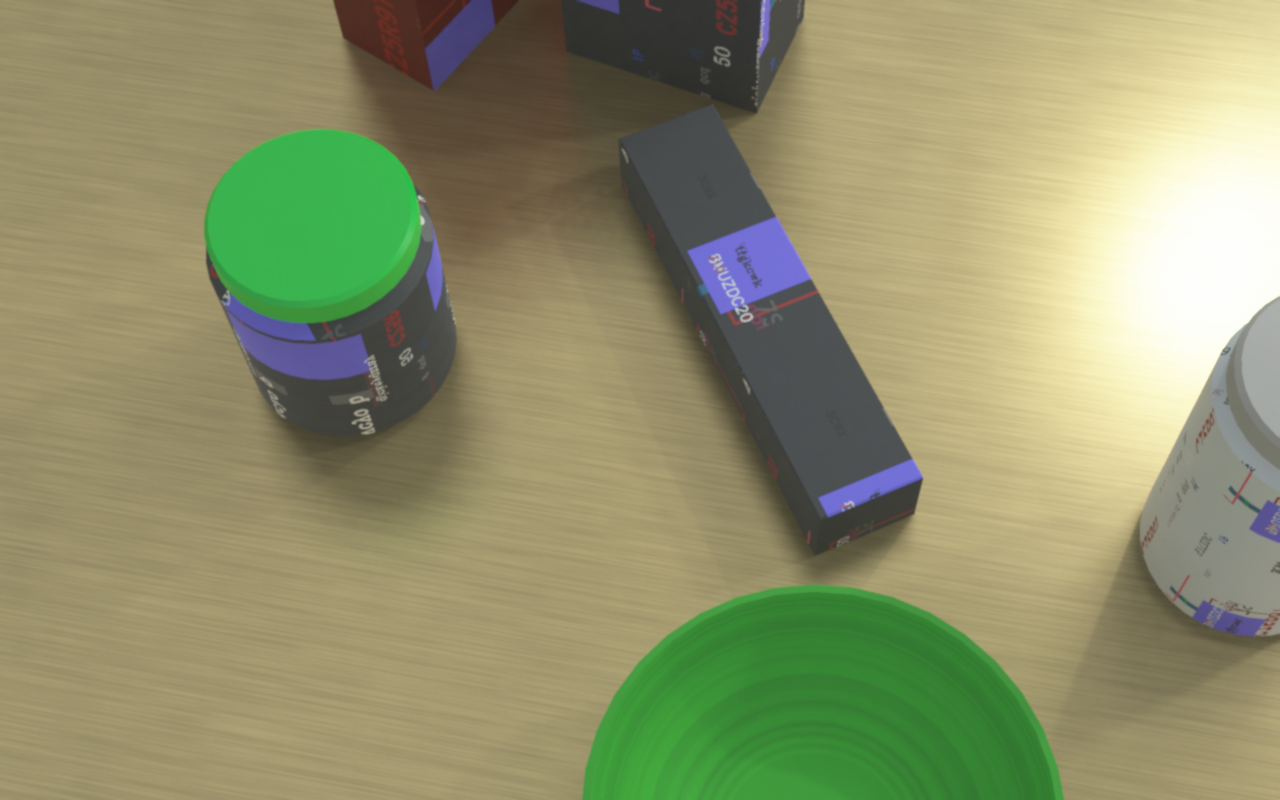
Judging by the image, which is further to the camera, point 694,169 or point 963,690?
point 694,169

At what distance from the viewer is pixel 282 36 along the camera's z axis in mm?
888

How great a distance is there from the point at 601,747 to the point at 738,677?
69 millimetres

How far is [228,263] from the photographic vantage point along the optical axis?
702mm

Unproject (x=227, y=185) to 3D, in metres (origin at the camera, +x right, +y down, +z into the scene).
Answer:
(-0.159, -0.083, 0.718)

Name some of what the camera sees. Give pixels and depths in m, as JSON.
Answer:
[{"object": "jar", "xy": [331, 281], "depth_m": 0.696}]

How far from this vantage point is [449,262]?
825 millimetres

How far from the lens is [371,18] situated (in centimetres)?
85.1

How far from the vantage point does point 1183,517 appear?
2.267 ft

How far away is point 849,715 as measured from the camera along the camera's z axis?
0.714m

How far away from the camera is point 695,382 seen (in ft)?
2.603

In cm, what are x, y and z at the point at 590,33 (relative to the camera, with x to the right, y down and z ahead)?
(-2.3, -16.9, 85.7)

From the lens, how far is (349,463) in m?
0.780

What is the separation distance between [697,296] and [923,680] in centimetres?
18.7

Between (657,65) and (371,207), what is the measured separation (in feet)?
0.655

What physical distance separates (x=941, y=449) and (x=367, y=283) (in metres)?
0.249

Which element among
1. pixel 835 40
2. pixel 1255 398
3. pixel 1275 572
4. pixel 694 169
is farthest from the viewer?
pixel 835 40
